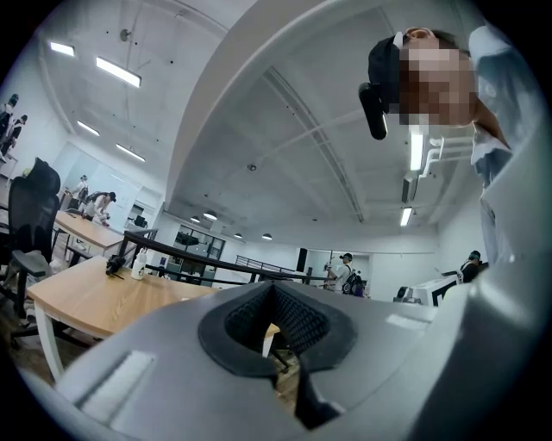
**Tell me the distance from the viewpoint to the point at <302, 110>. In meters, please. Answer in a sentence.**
The range from the camera to the point at <302, 110> is 1.735 m.

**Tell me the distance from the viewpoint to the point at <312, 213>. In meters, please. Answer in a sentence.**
The range from the camera to the point at <312, 213> is 5.148 m.

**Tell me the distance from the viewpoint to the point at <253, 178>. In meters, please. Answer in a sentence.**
The range from the camera to the point at <253, 178> is 3.941 m.

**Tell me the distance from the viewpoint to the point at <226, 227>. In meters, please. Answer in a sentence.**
The range from the camera to the point at <226, 227> is 6.914 m.

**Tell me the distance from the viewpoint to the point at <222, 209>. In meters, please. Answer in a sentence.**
The range from the camera to the point at <222, 209> is 6.189 m.

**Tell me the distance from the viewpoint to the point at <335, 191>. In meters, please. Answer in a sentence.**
The range from the camera to the point at <335, 191> is 3.689 m.

